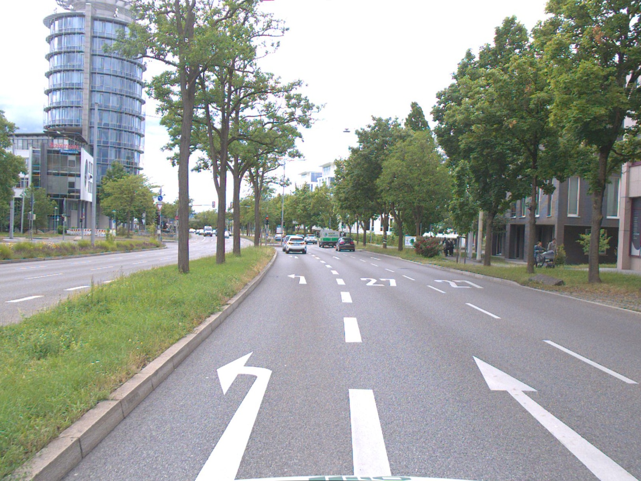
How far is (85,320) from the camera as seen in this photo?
843 centimetres

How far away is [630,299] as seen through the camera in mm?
17330

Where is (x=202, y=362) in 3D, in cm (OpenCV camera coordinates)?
(-141, 138, 776)

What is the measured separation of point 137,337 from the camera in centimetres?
725

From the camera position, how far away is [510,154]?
97.9ft

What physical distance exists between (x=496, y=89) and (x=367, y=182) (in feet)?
105

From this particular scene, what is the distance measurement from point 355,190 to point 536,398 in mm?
51920

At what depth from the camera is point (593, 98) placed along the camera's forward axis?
1845 centimetres

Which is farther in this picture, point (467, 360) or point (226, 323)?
point (226, 323)

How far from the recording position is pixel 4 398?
15.2ft

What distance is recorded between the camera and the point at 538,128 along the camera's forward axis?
25.5 meters

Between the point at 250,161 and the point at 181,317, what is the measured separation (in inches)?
898

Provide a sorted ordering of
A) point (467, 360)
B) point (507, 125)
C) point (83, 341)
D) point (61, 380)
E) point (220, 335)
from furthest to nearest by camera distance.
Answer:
point (507, 125) > point (220, 335) > point (467, 360) > point (83, 341) > point (61, 380)

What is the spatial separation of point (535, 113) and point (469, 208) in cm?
1230

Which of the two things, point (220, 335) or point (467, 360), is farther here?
point (220, 335)

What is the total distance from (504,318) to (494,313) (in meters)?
0.66

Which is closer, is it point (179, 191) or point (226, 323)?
point (226, 323)

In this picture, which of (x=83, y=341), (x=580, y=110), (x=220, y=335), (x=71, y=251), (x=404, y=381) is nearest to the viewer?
(x=404, y=381)

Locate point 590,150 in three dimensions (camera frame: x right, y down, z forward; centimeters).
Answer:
(1089, -346, 2601)

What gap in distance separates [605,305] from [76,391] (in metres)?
14.0

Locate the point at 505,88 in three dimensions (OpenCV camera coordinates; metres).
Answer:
(6.84, -5.34, 23.79)

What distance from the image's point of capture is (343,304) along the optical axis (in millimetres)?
14800

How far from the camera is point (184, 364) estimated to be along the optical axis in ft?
24.7
